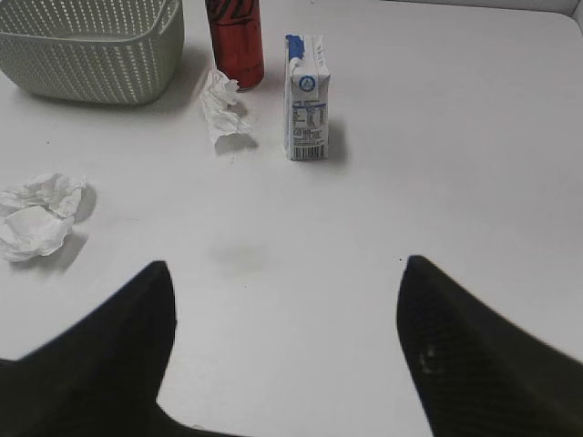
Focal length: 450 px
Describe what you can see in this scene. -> A white table holds a grey-green basket at the top left, with a red and black cylindrical item and a small carton beside it. Two crumpled white tissues lie on the left half of the table. Two dark, blurry gripper fingers reach in from the bottom edge.
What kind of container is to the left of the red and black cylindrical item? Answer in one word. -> Basket
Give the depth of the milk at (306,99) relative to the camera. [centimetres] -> roughly 39.6 centimeters
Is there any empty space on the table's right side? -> Yes, it's mostly clear.
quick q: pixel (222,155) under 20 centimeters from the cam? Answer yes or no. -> no
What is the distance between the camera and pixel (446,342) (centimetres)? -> roughly 9.2 centimeters
